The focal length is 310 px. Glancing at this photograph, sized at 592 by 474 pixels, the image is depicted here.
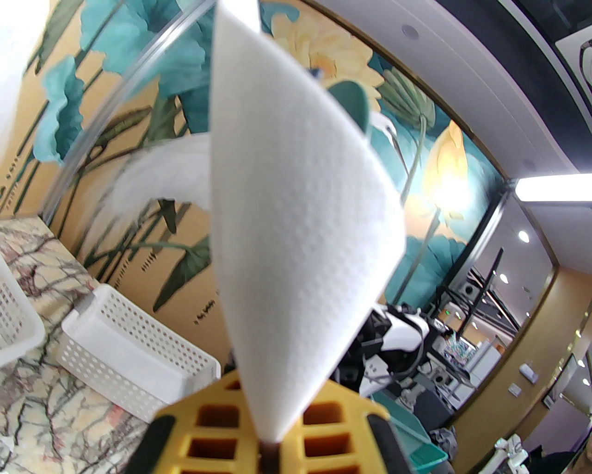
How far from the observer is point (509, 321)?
328.5cm

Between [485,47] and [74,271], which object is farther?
[485,47]

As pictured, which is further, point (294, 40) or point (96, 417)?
point (294, 40)

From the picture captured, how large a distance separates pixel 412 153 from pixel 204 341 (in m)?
0.731

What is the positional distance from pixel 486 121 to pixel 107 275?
2.639 meters

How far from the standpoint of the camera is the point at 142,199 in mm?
730

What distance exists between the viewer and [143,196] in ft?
2.394

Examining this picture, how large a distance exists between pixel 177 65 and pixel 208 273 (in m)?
0.546

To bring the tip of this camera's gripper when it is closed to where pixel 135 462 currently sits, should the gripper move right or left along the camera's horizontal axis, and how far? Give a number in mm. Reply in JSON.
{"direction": "left", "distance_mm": 21}

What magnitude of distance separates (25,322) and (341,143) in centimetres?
44.4

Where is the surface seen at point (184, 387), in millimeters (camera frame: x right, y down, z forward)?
(-178, 338, 572)

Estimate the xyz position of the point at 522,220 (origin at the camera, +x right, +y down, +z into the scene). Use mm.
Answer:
(2583, -70, 2283)

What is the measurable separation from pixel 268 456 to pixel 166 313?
0.764 meters

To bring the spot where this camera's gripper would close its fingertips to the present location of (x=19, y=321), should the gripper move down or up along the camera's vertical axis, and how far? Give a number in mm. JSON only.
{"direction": "down", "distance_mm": 84}

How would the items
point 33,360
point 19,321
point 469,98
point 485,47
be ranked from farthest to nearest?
1. point 469,98
2. point 485,47
3. point 33,360
4. point 19,321

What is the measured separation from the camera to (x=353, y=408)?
0.203ft

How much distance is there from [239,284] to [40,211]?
91.3cm

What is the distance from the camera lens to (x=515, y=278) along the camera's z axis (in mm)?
3196

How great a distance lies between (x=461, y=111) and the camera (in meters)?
2.042

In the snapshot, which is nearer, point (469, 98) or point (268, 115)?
point (268, 115)

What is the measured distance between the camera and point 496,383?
6.983 feet

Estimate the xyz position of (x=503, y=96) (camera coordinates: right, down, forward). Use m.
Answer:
(1.642, -0.915, 1.481)

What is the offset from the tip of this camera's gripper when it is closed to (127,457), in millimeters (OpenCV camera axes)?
(-201, 290, 220)

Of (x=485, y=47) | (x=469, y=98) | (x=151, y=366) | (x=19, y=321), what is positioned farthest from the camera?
(x=469, y=98)

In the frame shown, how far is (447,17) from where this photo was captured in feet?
4.317

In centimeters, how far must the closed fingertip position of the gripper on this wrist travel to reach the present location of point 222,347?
72.4

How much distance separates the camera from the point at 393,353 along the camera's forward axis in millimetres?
439
